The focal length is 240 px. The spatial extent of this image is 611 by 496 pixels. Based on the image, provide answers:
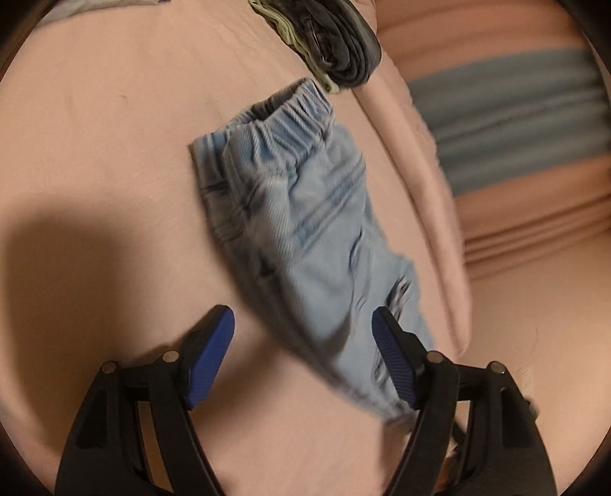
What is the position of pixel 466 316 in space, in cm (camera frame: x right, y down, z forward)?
(62.7, 26.2, 74.0)

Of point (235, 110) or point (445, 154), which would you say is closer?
point (235, 110)

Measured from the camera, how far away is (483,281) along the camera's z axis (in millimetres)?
1391

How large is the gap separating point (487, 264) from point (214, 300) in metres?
1.896

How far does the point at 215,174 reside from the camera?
121 millimetres

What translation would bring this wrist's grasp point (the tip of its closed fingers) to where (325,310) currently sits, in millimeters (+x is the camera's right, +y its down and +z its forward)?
(11, 0, 3)

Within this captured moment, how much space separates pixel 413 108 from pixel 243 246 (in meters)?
0.976

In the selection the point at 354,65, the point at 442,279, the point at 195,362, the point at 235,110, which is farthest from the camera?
the point at 442,279

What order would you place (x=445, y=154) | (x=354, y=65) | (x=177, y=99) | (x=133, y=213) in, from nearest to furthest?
(x=133, y=213)
(x=177, y=99)
(x=354, y=65)
(x=445, y=154)

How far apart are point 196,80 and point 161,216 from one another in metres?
0.113

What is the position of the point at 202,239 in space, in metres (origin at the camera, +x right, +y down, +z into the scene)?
(-0.057, -0.006, 0.120)

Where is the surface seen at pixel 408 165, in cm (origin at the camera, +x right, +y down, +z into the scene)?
(24.7, -20.7, 51.0)

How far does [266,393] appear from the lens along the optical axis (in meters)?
0.129

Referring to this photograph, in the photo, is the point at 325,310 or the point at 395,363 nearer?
the point at 395,363

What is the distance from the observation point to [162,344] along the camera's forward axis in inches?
3.54

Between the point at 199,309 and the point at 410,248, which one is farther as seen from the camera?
the point at 410,248

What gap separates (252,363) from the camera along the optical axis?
0.418 ft

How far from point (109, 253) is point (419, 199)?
0.627m

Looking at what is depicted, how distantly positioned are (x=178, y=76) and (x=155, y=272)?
0.138m

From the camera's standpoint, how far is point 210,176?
121 millimetres

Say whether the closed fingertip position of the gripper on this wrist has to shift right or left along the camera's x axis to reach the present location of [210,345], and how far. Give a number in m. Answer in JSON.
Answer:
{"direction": "left", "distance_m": 0.038}

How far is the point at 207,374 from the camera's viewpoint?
0.239ft

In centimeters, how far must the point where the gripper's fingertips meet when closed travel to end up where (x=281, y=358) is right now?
4.3

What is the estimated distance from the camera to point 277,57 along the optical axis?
0.219 m

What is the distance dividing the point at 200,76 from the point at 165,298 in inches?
6.31

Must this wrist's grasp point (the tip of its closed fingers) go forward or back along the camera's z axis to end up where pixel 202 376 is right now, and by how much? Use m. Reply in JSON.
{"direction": "back", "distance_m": 0.062}

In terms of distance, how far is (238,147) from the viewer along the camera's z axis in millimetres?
106
